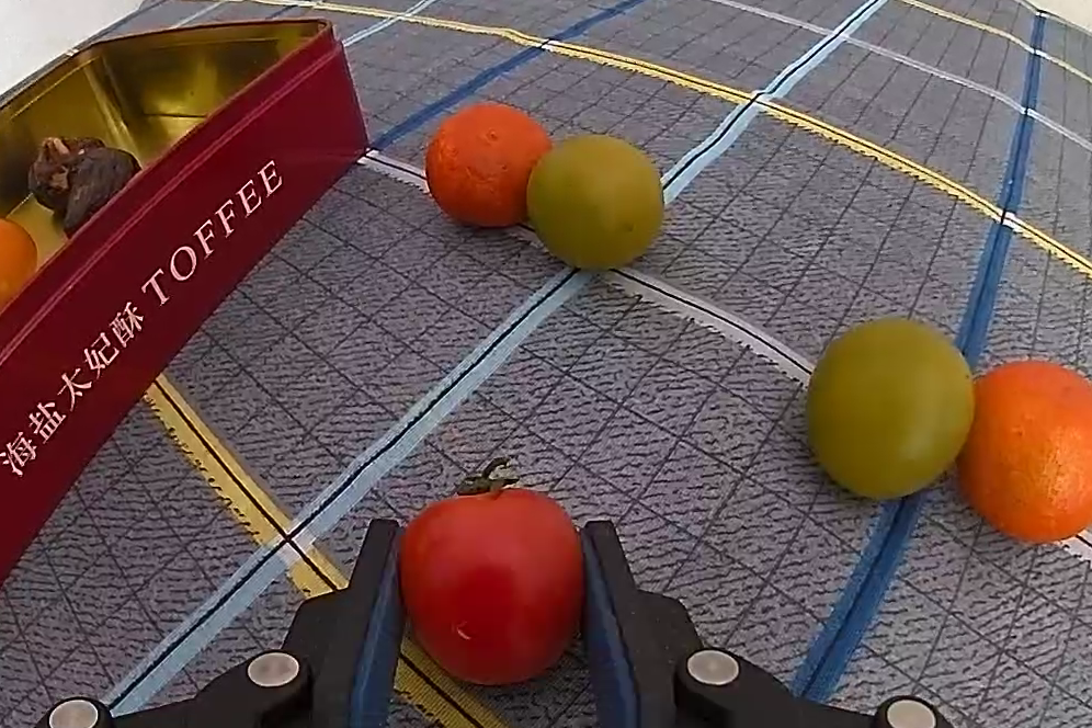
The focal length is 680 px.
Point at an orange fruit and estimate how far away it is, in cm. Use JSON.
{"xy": [1038, 466], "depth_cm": 9.7}
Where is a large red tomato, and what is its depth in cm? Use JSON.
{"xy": [490, 565], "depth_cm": 9.8}
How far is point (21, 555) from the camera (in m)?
0.144
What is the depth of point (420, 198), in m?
0.215
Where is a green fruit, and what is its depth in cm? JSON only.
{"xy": [891, 391], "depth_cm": 11.0}
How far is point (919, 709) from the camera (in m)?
0.061
